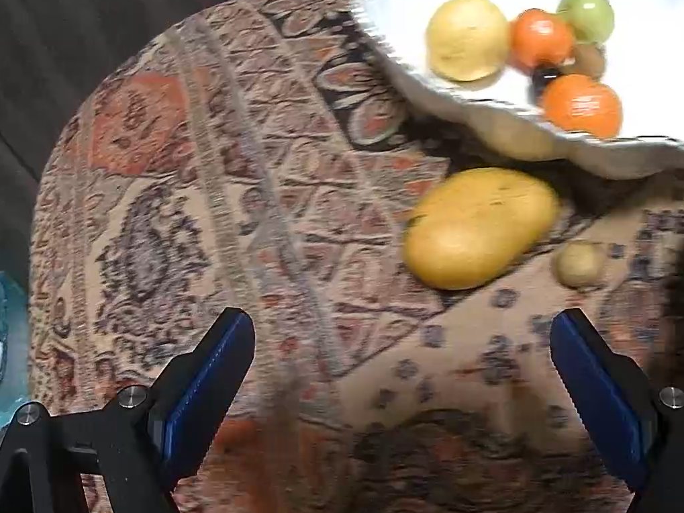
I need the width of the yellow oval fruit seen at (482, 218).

47 millimetres

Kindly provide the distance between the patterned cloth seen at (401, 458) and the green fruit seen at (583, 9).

290 millimetres

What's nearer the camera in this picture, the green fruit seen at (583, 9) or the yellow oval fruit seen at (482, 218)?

The yellow oval fruit

